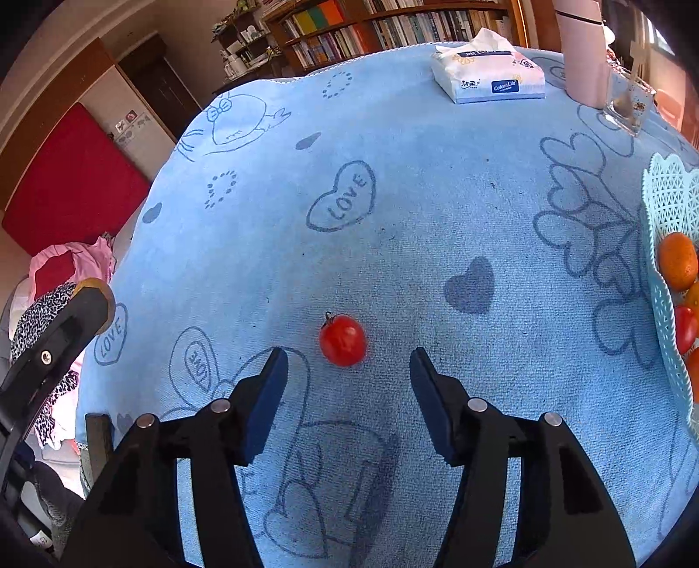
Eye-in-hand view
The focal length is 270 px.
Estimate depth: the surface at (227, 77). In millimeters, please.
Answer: 1817 mm.
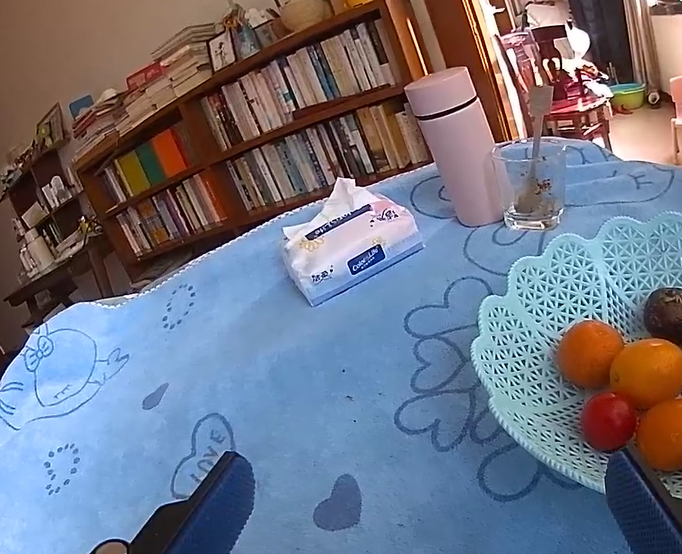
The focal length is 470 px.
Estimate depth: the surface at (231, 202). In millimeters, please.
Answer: 1763 mm.
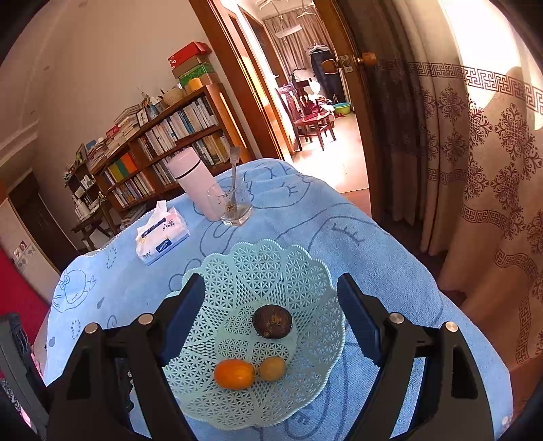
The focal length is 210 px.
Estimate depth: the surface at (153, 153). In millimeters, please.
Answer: 1409 mm.
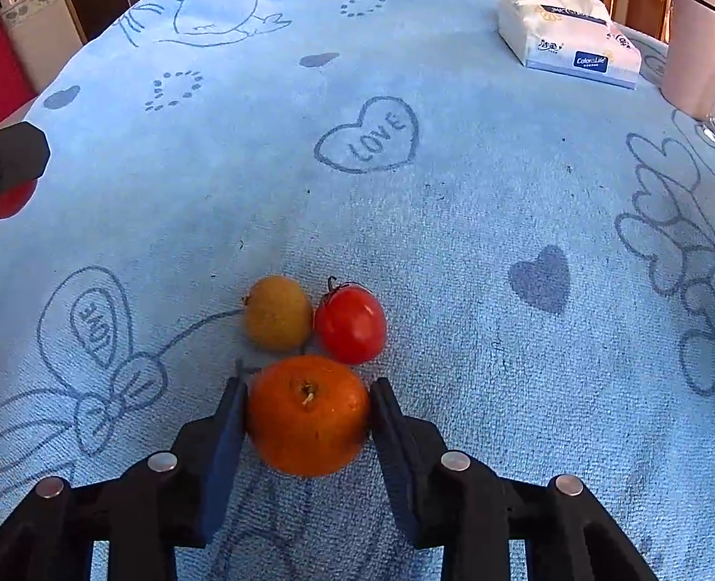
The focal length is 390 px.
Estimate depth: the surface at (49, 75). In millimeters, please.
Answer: 2112 mm.
